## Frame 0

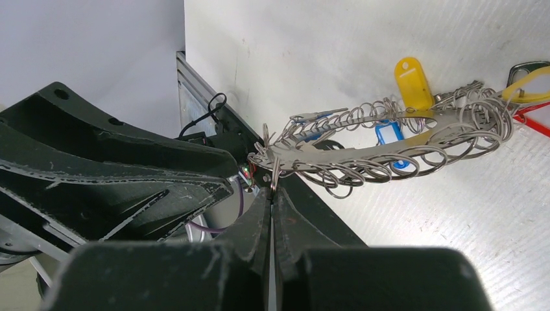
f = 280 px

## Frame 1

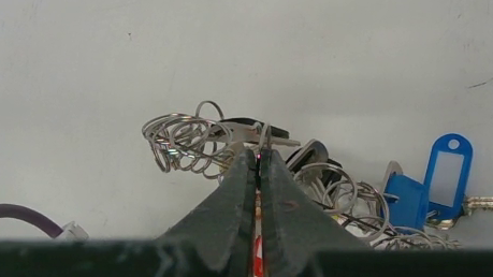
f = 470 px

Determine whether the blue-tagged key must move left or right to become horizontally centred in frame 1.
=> left
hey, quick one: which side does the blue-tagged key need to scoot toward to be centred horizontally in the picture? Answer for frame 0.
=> left
